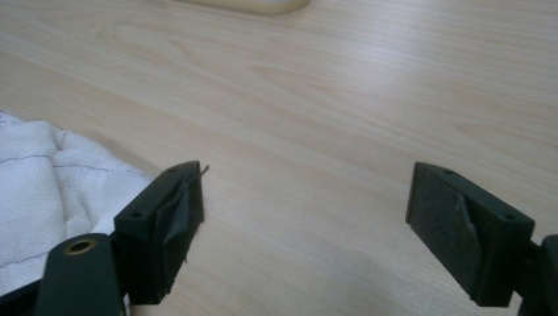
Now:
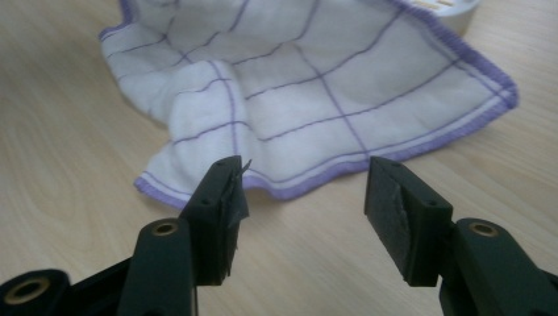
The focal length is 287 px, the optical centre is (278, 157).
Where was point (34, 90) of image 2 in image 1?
out of view
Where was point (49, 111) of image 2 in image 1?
out of view
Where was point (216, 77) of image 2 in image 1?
moved
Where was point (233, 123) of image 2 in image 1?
moved
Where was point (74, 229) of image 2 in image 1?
out of view
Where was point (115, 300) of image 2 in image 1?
on the gripper
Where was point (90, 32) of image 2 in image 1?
out of view
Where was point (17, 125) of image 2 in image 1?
out of view
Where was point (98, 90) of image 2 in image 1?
out of view
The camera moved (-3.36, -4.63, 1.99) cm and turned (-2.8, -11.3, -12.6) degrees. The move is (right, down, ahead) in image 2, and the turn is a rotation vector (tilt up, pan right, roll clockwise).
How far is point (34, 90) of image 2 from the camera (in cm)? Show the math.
Match in image 1: out of view, so can't triangulate
Depth by eye ≈ 25.9 cm
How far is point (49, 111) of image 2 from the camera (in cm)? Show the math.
Match in image 1: out of view, so can't triangulate
Depth by eye ≈ 24.0 cm
